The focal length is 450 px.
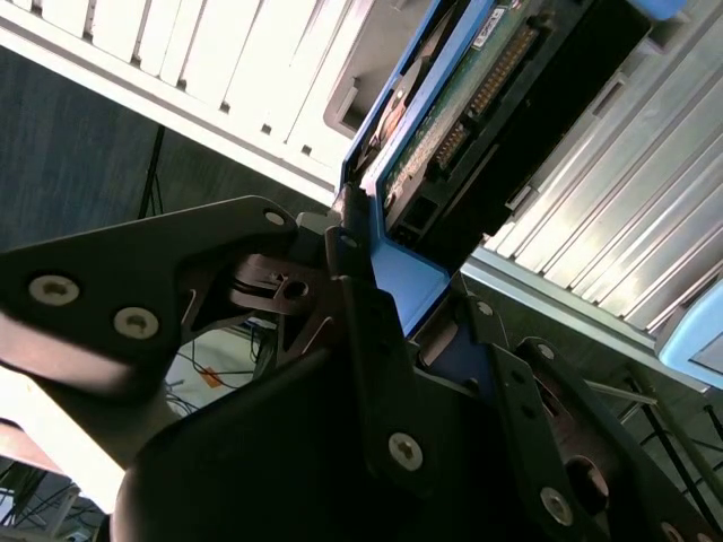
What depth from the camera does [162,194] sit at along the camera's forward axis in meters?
1.314

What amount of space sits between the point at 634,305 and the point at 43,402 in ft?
1.839

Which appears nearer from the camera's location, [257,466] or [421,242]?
[257,466]

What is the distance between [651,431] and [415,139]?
6.279 ft

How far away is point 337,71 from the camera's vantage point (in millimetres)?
376

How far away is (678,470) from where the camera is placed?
1618mm

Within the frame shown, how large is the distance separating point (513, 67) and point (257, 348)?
4.507 feet

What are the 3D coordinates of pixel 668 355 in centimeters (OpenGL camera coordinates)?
(33.5, -9.4, -48.1)

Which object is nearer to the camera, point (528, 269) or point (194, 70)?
point (194, 70)

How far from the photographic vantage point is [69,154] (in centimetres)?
126.9

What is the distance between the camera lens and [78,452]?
0.065 metres

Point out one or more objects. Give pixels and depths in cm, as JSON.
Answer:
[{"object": "disk", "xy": [475, 92], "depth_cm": 11.2}]

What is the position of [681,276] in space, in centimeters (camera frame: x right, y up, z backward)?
(34.6, -0.8, -47.6)

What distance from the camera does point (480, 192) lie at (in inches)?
4.77

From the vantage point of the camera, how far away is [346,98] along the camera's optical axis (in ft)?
1.137

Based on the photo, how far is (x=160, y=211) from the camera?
124.6cm

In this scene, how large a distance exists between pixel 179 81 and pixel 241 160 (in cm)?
8.3

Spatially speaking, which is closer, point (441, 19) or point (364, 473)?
point (364, 473)
